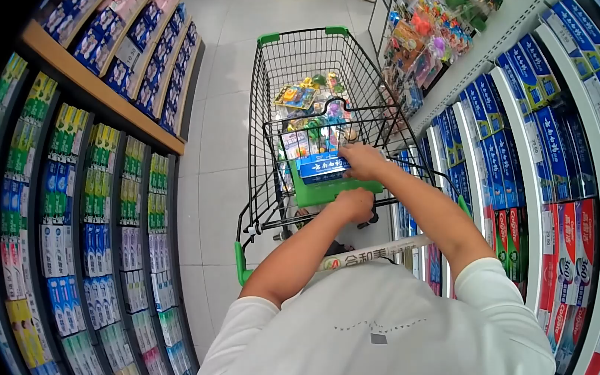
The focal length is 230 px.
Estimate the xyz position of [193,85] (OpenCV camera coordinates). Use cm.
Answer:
(-86.3, -83.1, 155.4)

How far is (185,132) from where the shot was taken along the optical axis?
148.4 centimetres

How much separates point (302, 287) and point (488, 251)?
1.021 feet

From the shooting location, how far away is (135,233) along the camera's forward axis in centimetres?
101.3

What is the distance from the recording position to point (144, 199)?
1.102 m

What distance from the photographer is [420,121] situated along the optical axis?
906mm

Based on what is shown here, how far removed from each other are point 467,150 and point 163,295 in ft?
5.520

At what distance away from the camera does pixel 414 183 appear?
0.363 meters

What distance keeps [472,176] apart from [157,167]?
5.173 feet

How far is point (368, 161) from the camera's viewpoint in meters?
0.458

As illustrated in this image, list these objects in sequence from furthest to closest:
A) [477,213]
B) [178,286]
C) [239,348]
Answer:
[178,286] > [477,213] > [239,348]

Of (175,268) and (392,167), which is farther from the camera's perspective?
(175,268)

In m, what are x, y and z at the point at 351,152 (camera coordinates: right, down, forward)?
(0.113, -0.081, 0.499)

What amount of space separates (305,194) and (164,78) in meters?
1.241

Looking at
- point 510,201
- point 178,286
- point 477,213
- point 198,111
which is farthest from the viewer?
point 198,111

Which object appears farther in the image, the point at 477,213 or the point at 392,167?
the point at 477,213

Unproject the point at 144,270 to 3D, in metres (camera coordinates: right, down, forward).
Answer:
(-0.911, 0.438, 1.030)

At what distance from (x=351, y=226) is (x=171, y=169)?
4.016 feet

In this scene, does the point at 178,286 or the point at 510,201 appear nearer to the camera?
the point at 510,201

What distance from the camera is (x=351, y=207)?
0.427m

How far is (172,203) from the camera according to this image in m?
1.341

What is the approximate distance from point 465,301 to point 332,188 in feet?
1.641

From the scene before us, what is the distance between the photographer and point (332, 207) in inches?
16.67
